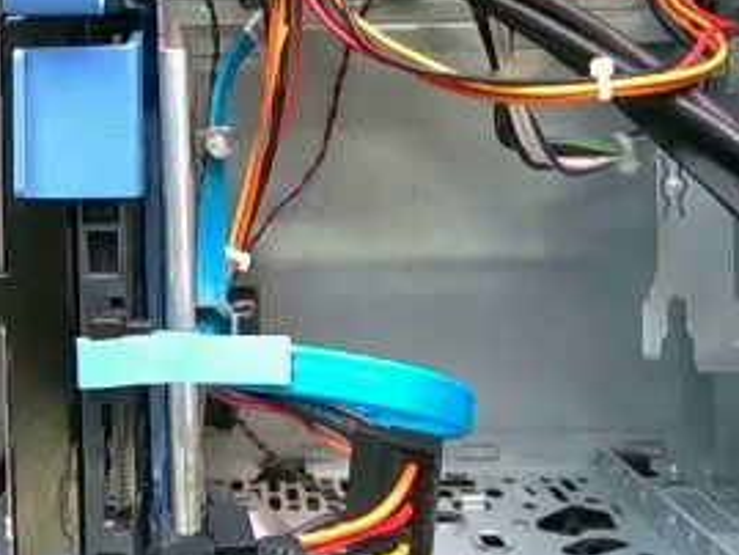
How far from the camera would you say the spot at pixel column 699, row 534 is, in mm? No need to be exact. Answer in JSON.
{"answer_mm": 277}

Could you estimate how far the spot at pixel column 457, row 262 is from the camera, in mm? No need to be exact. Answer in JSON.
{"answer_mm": 351}

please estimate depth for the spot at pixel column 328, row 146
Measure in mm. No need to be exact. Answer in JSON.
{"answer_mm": 342}

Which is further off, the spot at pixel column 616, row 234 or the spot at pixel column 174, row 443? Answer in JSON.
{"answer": "spot at pixel column 616, row 234"}

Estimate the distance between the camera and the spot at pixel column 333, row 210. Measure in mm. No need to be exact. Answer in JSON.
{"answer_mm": 344}

